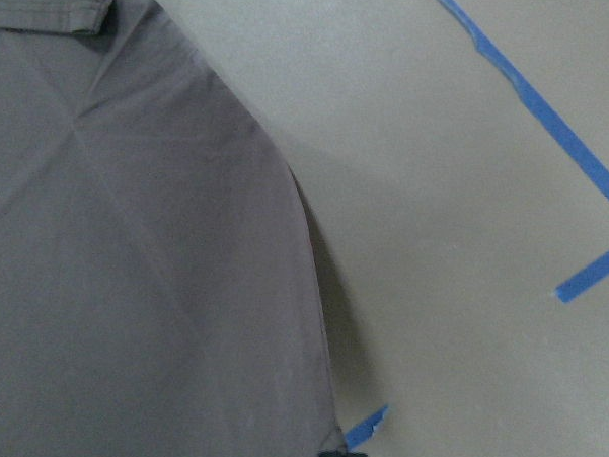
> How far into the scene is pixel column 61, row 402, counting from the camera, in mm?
304 millimetres.
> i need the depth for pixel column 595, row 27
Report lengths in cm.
27.1 centimetres.
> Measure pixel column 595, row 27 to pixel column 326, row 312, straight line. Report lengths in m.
0.232 metres.
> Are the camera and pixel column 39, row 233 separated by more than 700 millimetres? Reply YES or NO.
NO.
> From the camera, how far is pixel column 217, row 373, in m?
0.290 metres.
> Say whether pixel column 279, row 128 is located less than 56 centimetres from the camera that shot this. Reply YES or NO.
YES.
